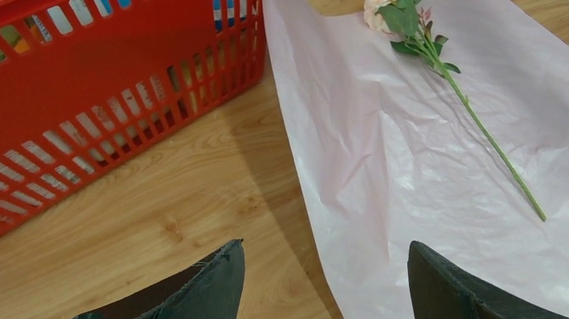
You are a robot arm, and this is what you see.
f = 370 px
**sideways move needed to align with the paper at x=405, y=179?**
9.5 centimetres right

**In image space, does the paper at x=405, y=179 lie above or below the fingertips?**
above

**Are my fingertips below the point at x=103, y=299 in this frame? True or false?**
false

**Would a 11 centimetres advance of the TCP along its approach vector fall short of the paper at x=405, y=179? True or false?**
true

